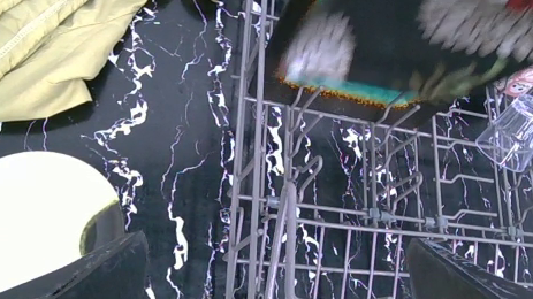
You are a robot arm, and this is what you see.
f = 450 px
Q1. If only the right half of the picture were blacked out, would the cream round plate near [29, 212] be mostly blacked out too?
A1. No.

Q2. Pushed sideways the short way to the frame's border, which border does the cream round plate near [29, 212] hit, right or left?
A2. Left.

